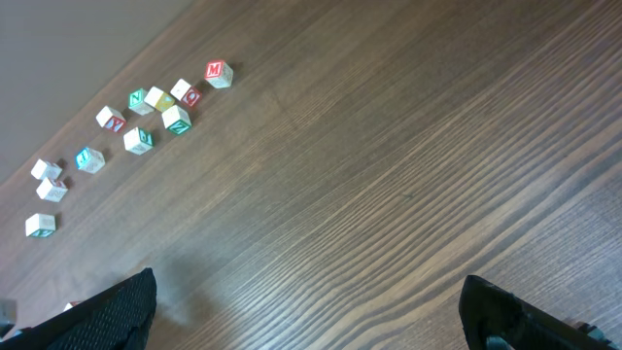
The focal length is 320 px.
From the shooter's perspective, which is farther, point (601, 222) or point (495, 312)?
point (601, 222)

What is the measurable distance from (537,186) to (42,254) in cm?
73.8

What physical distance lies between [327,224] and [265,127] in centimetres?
17.0

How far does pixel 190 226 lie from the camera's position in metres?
0.455

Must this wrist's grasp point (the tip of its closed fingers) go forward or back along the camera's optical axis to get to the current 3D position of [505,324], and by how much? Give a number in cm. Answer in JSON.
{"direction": "back", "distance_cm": 2.2}

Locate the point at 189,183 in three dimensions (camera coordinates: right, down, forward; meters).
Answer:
(-0.181, 0.014, 0.478)

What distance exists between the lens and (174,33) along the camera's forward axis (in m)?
0.591

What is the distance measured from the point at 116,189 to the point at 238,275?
0.912ft

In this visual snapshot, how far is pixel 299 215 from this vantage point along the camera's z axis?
40.6 centimetres

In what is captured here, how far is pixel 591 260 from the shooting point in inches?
11.72

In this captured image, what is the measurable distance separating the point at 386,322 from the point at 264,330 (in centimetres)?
14.5

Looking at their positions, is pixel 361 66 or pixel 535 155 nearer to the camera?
pixel 535 155

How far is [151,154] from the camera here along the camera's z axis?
1.706ft

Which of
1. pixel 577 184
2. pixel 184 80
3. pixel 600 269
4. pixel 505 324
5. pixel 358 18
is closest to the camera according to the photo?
pixel 505 324

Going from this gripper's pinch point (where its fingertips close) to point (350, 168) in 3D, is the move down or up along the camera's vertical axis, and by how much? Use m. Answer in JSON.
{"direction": "up", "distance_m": 0.041}

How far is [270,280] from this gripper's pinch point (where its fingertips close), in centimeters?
31.9

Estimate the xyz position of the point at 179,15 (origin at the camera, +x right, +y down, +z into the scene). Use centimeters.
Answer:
(-24.7, -30.5, 60.1)

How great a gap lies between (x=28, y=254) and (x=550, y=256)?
76.8cm

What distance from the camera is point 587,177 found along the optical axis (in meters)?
0.317

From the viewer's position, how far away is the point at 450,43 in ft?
1.331

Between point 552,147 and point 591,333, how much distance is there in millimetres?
180

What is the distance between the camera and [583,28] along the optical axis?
0.359 metres

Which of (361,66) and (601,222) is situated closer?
(601,222)

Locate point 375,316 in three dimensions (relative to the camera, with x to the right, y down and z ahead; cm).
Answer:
(7.4, 15.7, 34.5)

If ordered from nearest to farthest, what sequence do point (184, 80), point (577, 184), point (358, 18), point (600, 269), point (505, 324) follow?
1. point (505, 324)
2. point (600, 269)
3. point (577, 184)
4. point (358, 18)
5. point (184, 80)

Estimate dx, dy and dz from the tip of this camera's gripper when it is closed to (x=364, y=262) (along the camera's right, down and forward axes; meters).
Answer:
(0.066, 0.067, 0.270)

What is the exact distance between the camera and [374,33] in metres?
0.447
